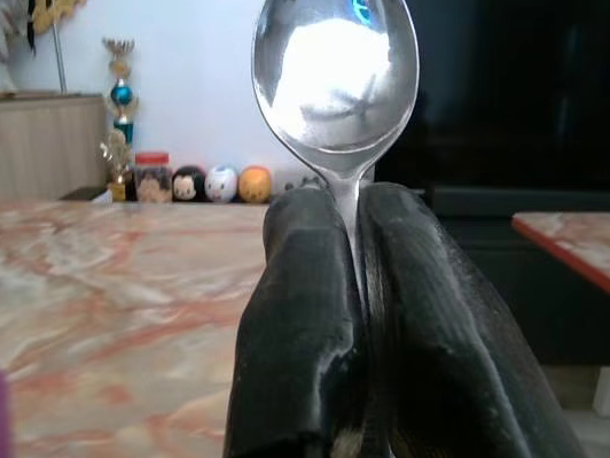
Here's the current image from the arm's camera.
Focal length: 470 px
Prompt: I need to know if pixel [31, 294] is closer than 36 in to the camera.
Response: yes

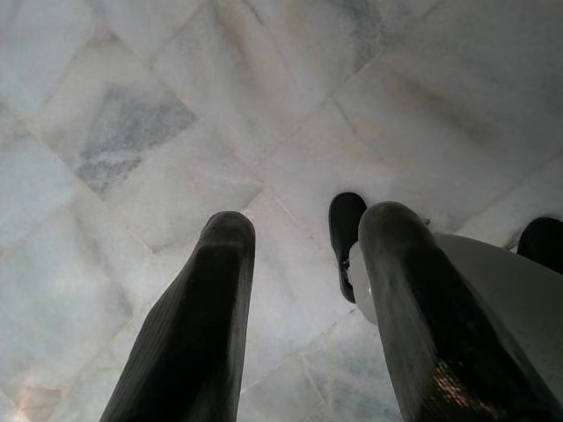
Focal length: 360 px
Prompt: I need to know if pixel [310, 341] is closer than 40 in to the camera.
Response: yes

